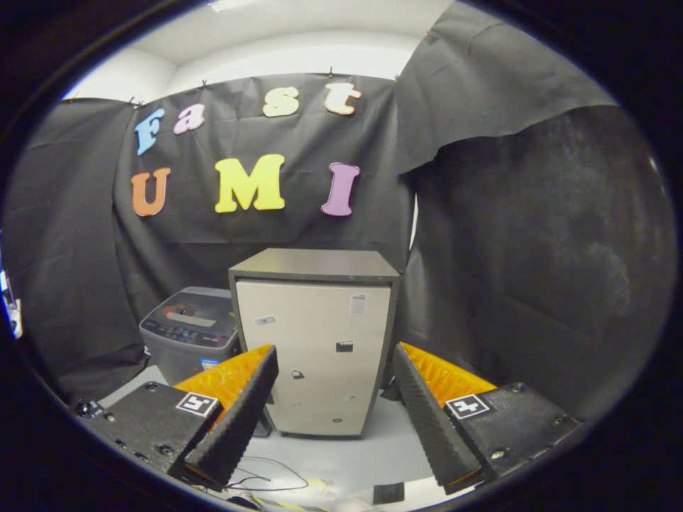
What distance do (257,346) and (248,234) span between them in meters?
0.704

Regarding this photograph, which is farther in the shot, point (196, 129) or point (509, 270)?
point (196, 129)

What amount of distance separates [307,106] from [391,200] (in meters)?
0.735

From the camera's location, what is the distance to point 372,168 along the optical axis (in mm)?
1043

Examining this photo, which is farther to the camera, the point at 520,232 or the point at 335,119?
the point at 335,119

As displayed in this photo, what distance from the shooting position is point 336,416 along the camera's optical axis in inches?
23.68

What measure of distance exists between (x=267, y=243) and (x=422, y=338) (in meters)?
0.917

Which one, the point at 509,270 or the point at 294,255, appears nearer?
the point at 509,270

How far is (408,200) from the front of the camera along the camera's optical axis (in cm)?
101.6

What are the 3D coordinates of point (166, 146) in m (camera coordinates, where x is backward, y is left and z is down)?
(-0.877, 1.032, -0.747)

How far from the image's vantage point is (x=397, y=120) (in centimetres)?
94.5

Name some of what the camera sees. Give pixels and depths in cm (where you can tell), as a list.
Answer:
- tall beige cabinet [316, 340]: 52.6 cm
- small black block [388, 492]
- small grey top-loading washing machine [193, 331]: 58.0 cm

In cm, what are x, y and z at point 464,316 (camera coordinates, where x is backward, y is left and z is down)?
(-68.6, -42.5, 24.1)

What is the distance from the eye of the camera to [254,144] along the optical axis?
0.958m

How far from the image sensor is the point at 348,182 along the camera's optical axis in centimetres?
105.5

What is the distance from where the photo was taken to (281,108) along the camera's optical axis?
92.2cm

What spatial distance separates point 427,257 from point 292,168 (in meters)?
0.786

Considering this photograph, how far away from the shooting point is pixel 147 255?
1.002 meters
